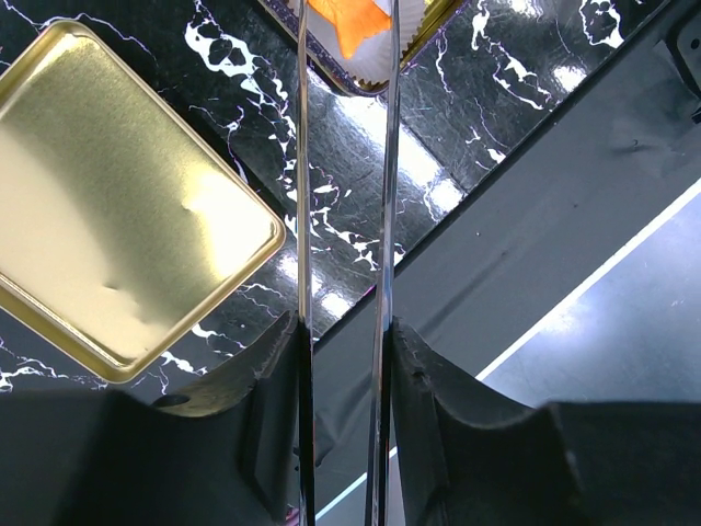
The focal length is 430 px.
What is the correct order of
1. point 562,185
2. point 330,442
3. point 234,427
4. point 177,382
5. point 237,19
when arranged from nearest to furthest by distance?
1. point 234,427
2. point 237,19
3. point 562,185
4. point 177,382
5. point 330,442

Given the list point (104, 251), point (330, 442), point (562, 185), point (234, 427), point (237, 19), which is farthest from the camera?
point (330, 442)

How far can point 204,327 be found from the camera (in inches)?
12.54

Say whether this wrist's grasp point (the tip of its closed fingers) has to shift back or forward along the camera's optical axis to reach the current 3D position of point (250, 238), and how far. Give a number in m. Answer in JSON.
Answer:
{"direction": "forward", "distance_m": 0.147}

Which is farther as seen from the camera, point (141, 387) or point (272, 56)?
point (141, 387)

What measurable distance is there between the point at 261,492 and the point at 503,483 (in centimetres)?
5.0

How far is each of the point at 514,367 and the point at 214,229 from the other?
10.71 inches

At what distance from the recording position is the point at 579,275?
342mm

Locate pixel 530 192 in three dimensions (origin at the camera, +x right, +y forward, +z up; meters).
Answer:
(0.131, 0.311, 0.055)

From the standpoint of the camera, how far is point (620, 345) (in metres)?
0.376

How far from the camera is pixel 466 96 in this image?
0.929 ft

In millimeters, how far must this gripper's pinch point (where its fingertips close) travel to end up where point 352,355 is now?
199

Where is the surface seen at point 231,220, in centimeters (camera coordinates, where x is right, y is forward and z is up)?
(-8.2, 29.0, 3.1)

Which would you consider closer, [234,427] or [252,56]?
[234,427]

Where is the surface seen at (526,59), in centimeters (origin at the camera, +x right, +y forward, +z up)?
(11.5, 28.0, 13.7)

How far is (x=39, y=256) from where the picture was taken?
283 mm

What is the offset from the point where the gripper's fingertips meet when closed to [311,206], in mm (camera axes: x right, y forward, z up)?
(-26, 147, 61)

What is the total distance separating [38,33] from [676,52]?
1.309 feet

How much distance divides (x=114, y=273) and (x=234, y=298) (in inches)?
3.28

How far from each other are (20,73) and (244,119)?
0.125m

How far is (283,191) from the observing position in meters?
0.290

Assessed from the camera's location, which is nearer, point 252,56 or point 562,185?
point 252,56

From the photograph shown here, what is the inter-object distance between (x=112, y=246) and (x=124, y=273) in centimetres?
2.1

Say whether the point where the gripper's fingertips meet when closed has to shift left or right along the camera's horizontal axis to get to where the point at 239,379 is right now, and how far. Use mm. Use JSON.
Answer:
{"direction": "left", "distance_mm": 21}

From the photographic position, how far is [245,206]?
288mm

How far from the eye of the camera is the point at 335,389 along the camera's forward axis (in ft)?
1.150

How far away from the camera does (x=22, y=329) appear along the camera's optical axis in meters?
0.300
